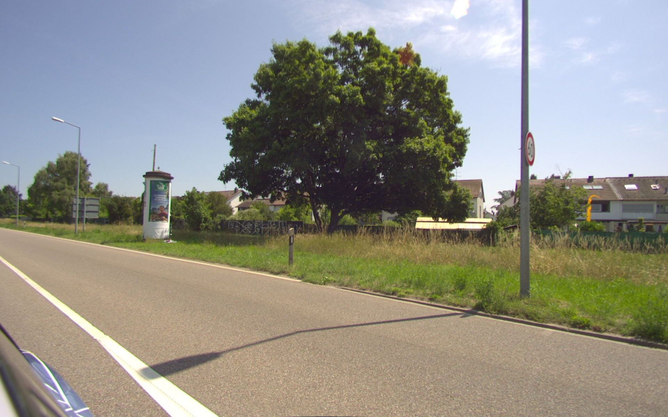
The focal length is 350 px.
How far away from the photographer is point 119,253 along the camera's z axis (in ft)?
49.3

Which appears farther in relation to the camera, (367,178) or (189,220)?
(189,220)

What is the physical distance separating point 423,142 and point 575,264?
1219cm

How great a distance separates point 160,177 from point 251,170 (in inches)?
212

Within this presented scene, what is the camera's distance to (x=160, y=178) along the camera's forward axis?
67.3 feet

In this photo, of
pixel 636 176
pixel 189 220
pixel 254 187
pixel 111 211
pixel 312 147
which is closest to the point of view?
pixel 312 147

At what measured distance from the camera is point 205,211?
39331 millimetres

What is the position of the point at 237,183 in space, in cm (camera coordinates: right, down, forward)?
(-708, -179, 2702)

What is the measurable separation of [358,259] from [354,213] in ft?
57.0

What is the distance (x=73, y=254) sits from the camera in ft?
48.4

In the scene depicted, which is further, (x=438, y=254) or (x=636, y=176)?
(x=636, y=176)

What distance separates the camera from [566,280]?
7098 mm

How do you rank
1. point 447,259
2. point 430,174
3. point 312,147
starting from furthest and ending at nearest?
point 312,147, point 430,174, point 447,259

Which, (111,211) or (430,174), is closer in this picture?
(430,174)

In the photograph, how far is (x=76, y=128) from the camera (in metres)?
26.8

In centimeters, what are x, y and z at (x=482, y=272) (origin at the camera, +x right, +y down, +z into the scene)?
(401, 165, 905)

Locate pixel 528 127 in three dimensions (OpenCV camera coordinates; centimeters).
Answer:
(354, -138, 615)

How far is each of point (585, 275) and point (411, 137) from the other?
14.8 m

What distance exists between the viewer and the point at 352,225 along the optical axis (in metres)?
33.5

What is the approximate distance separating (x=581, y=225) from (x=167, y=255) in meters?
38.6

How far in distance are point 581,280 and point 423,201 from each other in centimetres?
1898

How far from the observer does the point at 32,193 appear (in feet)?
221

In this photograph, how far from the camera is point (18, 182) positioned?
46926mm
